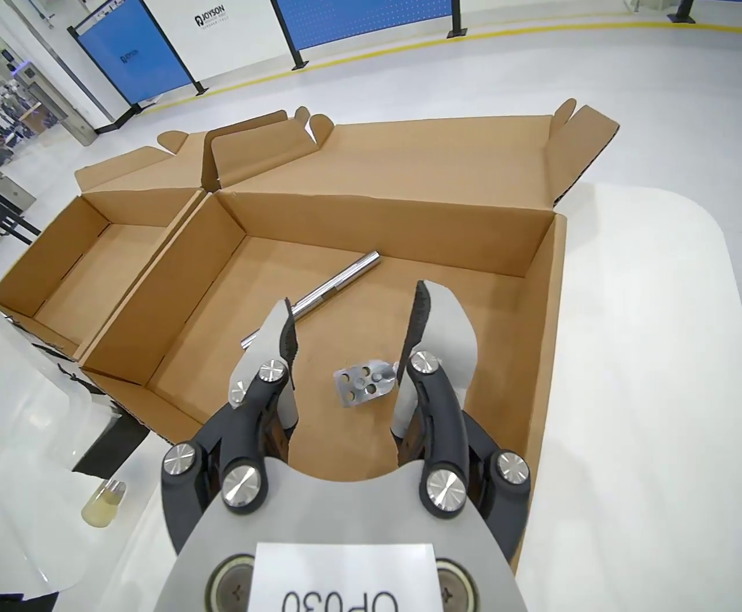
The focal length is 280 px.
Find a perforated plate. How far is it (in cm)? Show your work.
Location: (363, 383)
Endpoints: (362, 365), (372, 399)
Size in pixels = √((372 - 362)² + (399 - 365)²) = 35 px
Real size ≈ 2.4 cm
Depth = focal length × real size / size in pixels = 280 × 2.4 / 35 = 19.2 cm
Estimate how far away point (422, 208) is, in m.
0.216
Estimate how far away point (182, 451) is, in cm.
6.9
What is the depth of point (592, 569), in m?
0.131
